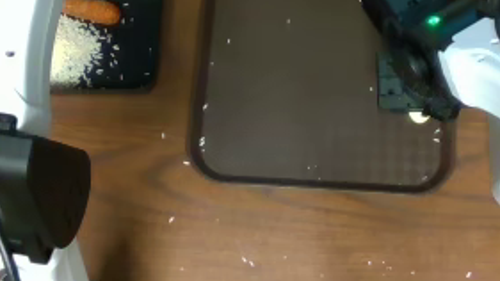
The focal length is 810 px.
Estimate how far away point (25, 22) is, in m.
0.456
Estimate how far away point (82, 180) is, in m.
0.531
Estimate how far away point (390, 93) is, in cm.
83.1
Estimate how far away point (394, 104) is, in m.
0.828
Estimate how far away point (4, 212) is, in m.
0.468
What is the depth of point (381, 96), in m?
0.831
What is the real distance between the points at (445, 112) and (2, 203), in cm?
50.3
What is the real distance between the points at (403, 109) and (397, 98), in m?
0.012
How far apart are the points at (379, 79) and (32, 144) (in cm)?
46.2
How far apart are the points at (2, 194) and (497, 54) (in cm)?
35.0
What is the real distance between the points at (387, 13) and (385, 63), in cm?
10.8
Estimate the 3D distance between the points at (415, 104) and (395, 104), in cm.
2.0
